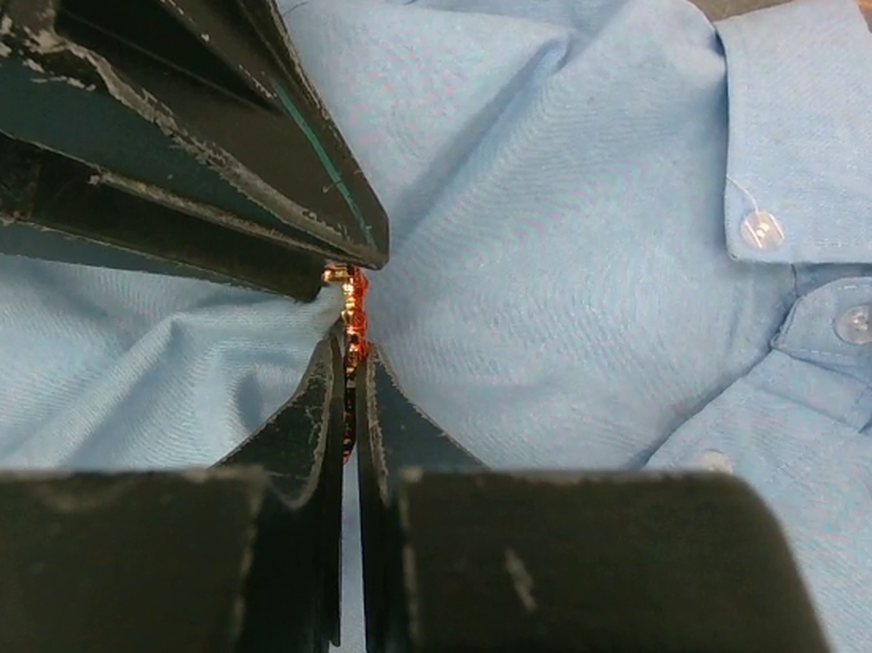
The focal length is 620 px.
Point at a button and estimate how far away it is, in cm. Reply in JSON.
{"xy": [762, 230], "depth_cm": 17.2}
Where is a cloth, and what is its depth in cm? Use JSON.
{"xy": [621, 179], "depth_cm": 18.1}
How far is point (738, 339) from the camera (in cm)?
17.3
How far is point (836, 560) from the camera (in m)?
0.150
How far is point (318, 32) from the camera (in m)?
0.190
